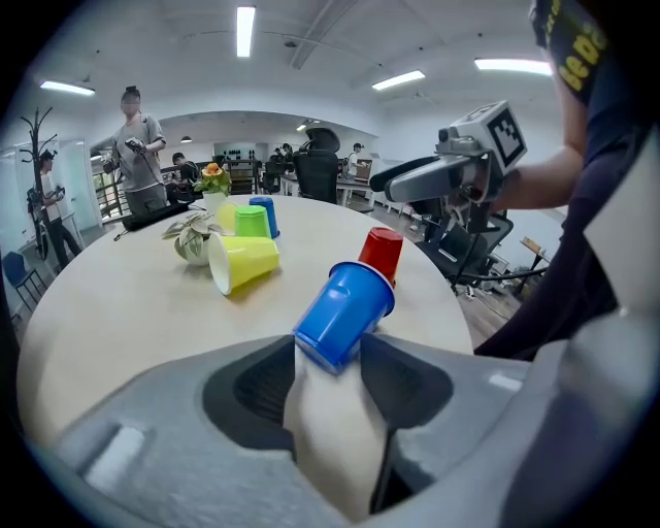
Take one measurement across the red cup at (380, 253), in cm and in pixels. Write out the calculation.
Actual span ≈ 5.0 cm
Edges: (363, 247), (398, 260)
Span in pixels = √((398 - 363)² + (260 - 247)²) = 37 px
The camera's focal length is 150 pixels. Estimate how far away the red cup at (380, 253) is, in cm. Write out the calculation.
Depth = focal length · actual span / span in pixels = 150 · 5.0 / 37 = 20.3 cm
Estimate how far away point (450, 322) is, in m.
0.176
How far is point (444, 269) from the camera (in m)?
0.920
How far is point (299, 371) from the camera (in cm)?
11.6
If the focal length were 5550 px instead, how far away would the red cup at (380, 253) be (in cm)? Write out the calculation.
Depth = focal length · actual span / span in pixels = 5550 · 5.0 / 37 = 750.0 cm
